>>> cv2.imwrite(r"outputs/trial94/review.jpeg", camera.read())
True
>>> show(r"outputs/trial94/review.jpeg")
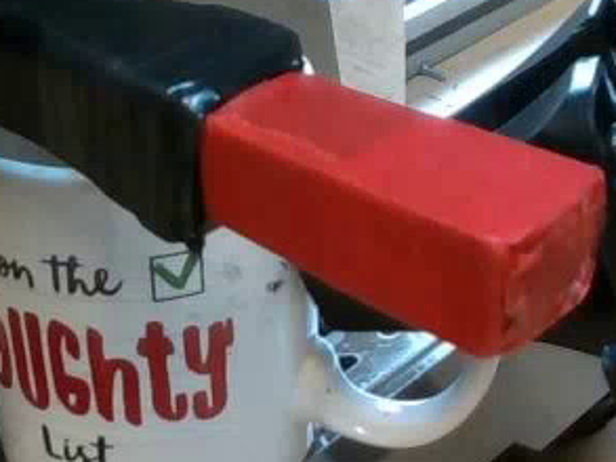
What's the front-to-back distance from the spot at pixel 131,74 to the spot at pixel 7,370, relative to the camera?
From the camera, the spot at pixel 7,370 is more distant than the spot at pixel 131,74 by 104 millimeters.
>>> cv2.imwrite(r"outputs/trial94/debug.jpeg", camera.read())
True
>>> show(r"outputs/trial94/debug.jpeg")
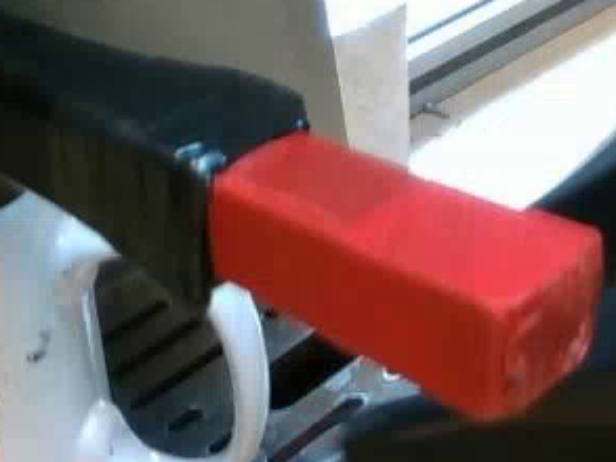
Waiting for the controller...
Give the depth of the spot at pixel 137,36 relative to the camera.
Looking through the camera, the spot at pixel 137,36 is about 364 millimeters away.
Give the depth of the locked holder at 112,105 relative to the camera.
In this image, the depth of the locked holder at 112,105 is roughly 177 millimeters.
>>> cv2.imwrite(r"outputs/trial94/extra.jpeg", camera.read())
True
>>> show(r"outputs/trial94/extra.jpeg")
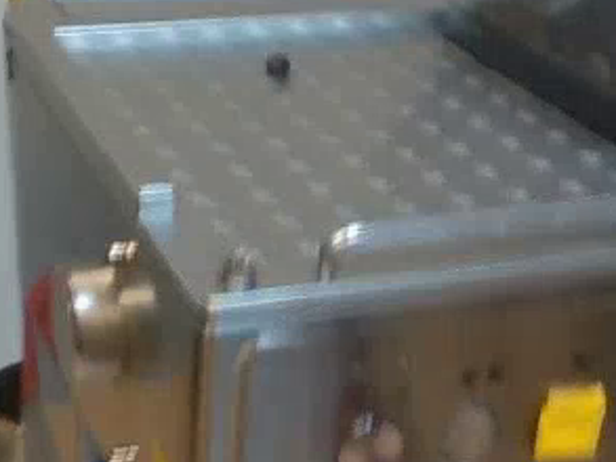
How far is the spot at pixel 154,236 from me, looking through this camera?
The spot at pixel 154,236 appears at a camera distance of 333 millimeters.
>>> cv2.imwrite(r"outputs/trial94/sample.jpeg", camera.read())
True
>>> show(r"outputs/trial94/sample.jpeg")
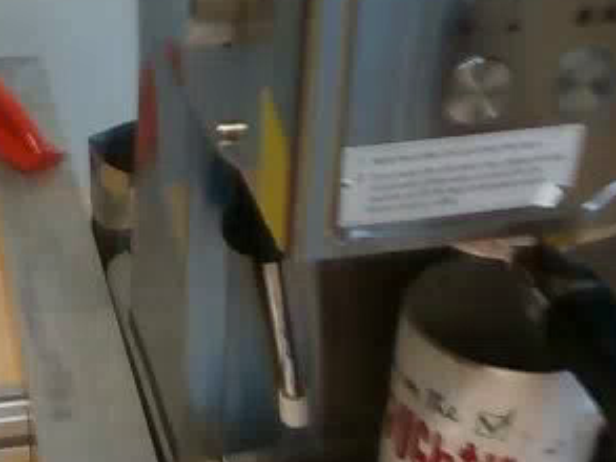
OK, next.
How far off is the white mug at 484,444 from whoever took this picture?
From the viewpoint of this photo, the white mug at 484,444 is 464 millimeters away.
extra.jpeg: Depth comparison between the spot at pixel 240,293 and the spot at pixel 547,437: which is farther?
Comparing how far the spot at pixel 240,293 and the spot at pixel 547,437 are from the camera, the farther is the spot at pixel 547,437.
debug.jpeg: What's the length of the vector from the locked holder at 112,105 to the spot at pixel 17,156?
The straight-line distance between the locked holder at 112,105 and the spot at pixel 17,156 is 22 millimeters.
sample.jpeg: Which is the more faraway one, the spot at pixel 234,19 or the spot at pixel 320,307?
Comparing the spot at pixel 320,307 and the spot at pixel 234,19, the more distant object is the spot at pixel 320,307.
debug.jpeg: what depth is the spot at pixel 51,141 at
The image puts the spot at pixel 51,141 at a depth of 183 millimeters.
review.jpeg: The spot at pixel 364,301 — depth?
Along the camera's viewing axis, the spot at pixel 364,301 is 151 millimeters out.
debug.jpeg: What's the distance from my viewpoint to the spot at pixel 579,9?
Along the camera's viewing axis, the spot at pixel 579,9 is 713 millimeters out.
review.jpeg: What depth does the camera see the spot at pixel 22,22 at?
The distance between the camera and the spot at pixel 22,22 comes out to 182 millimeters.
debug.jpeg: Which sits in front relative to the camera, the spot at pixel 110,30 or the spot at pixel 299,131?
Of the spot at pixel 110,30 and the spot at pixel 299,131, nearest the camera position is the spot at pixel 299,131.
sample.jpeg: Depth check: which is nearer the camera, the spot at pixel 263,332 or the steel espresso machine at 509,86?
Measured from the camera, the closer of the spot at pixel 263,332 and the steel espresso machine at 509,86 is the steel espresso machine at 509,86.
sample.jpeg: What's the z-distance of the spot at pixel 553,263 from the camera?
Seen from the camera, the spot at pixel 553,263 lies at a depth of 420 millimeters.
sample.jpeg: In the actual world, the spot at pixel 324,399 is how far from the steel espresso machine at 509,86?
Taking depth into account, the spot at pixel 324,399 and the steel espresso machine at 509,86 are 214 millimeters apart.
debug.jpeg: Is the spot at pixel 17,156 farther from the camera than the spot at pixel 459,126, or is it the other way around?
Between the spot at pixel 17,156 and the spot at pixel 459,126, the object deeper in the scene is the spot at pixel 459,126.
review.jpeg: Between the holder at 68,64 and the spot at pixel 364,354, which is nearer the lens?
Out of the spot at pixel 364,354 and the holder at 68,64, closest to the camera is the holder at 68,64.
